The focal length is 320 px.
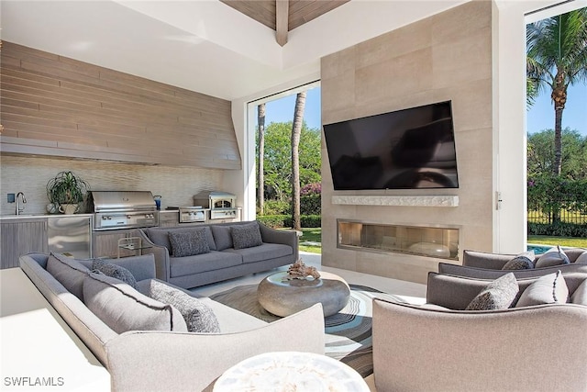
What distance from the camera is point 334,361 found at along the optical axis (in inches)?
40.3

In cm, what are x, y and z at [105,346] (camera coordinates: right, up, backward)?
(-55, -44, -94)

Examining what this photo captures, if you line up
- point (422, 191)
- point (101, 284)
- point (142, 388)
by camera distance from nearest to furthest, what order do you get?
point (142, 388) < point (101, 284) < point (422, 191)

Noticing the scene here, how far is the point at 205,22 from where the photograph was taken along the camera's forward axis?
4.59 m

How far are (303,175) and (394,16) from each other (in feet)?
23.1

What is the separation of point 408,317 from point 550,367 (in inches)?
19.2

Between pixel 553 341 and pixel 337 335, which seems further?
pixel 337 335

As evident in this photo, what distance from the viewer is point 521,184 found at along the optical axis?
11.9 feet

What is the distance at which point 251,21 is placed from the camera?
208 inches

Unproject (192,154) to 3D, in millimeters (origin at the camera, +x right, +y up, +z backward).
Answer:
(-2043, 832, -6500)

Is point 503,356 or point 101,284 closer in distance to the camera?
point 503,356

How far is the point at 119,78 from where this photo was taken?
5559 mm

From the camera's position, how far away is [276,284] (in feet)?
10.1

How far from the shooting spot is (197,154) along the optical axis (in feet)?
21.6

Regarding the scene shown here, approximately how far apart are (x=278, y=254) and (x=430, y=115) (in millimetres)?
2831

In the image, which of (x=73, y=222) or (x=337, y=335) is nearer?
(x=337, y=335)

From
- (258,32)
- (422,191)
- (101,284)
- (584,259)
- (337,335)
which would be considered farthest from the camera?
(258,32)

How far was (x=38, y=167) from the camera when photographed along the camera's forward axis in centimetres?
520

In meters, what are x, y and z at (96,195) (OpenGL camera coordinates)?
(-3.36, 0.02, -5.51)

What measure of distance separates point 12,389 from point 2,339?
1.46 feet

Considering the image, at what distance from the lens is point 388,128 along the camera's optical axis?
4449 mm

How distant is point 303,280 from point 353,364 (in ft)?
3.53

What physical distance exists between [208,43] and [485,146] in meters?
3.96
